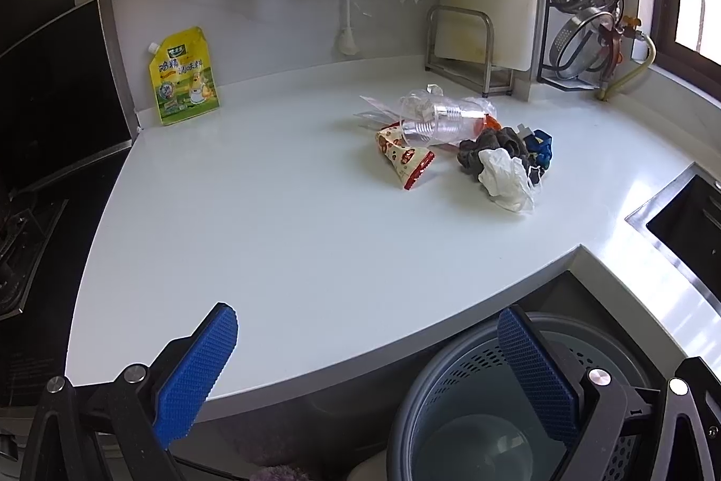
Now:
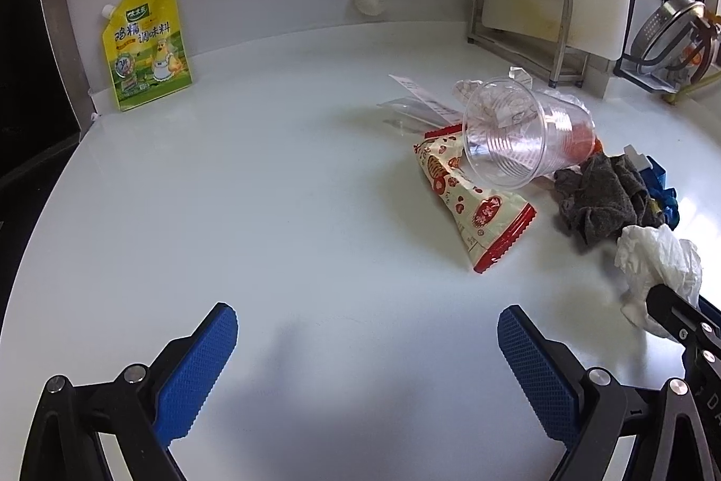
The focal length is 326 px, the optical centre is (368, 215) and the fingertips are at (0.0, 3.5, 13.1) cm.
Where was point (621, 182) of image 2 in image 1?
[497, 139]
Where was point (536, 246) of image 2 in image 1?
[445, 179]
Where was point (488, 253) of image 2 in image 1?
[410, 178]
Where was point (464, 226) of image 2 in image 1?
[397, 166]
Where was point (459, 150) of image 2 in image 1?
[399, 134]
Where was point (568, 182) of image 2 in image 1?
[467, 146]
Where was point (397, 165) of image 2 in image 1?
[365, 148]
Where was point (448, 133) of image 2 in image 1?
[393, 126]
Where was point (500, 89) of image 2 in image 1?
[423, 98]
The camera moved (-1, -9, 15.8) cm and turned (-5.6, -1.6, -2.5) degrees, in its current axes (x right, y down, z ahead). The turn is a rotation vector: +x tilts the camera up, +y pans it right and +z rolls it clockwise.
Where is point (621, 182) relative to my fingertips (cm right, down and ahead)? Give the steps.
Same point in image 1: (497, 139)
Lens distortion: too large to triangulate
Estimated depth ≈ 17.2 cm
Right of the camera ≈ 17.2 cm
Down from the camera ≈ -2.2 cm
From the fingertips = (right, down, depth) − fingertips = (17.2, -2.2, 17.2) − (0.0, 3.5, 13.1) = (17.2, -5.7, 4.1) cm
Between the fingers? no
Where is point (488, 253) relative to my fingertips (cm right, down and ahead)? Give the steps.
Same point in image 1: (410, 178)
Lens distortion: small
Corrected for the turn = (410, 178) rotated by (5.6, 1.6, 2.5) degrees = (422, 147)
Shift in y = 147 − 253 = -106 px
Pixels from centre = 147 − 215 = -68 px
Depth = (focal length × move down − pixels from centre × move ahead) ÷ shift = (326 × (-9) − (-68) × 15.8) ÷ (-106) = (-2934 − (-1074.4)) ÷ (-106) = -1859.6 ÷ (-106) = 17.5 cm
Right of the camera ≈ 6.8 cm
Down from the camera ≈ 2.1 cm
From the fingertips = (right, down, depth) − fingertips = (6.8, 2.1, 17.5) − (0.0, 3.5, 13.1) = (6.8, -1.4, 4.4) cm
Between the fingers? no
